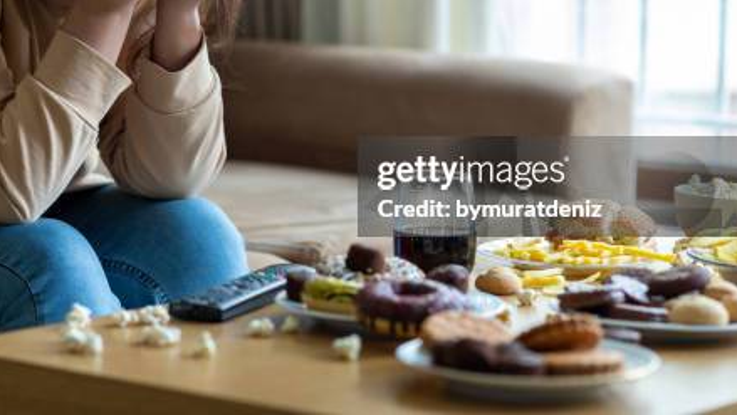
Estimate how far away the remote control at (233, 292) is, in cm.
247.8
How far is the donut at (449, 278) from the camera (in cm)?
247.2
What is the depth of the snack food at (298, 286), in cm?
245.1
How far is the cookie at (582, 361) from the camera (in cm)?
218.4
